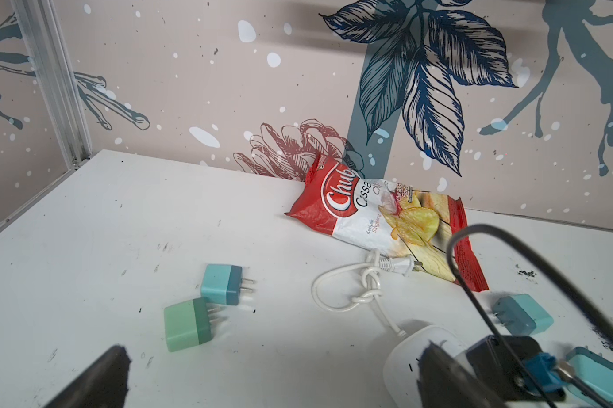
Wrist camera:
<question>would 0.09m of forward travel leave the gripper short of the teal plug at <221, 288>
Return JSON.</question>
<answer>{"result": true}</answer>
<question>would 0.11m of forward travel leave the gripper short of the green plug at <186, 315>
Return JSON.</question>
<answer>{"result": true}</answer>
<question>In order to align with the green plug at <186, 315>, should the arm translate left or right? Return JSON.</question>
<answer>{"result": "left"}</answer>
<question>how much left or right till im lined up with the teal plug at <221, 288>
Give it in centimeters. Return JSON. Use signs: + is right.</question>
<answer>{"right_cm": -5.6}</answer>
